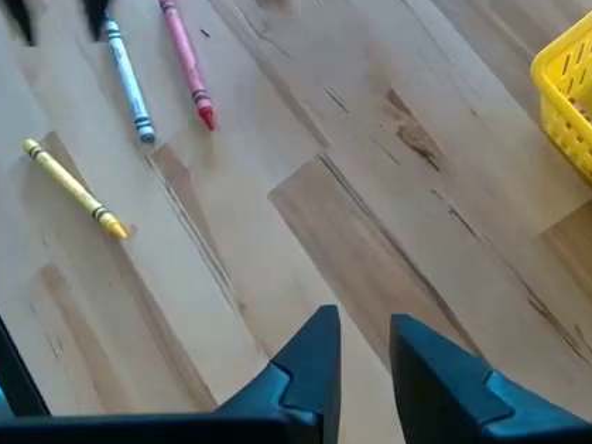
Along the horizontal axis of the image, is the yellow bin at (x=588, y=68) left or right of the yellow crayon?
Right
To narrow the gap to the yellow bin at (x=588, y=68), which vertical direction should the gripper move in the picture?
Up
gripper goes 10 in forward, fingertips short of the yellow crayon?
No
